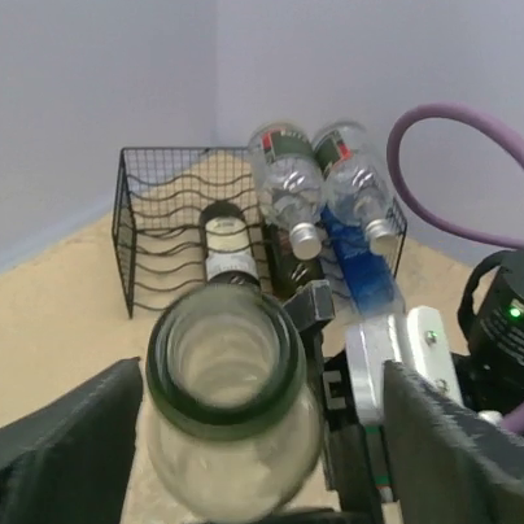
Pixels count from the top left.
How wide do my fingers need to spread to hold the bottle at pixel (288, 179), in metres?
Looks like 0.085 metres.
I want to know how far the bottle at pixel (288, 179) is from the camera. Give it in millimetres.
Estimated at 708 millimetres.
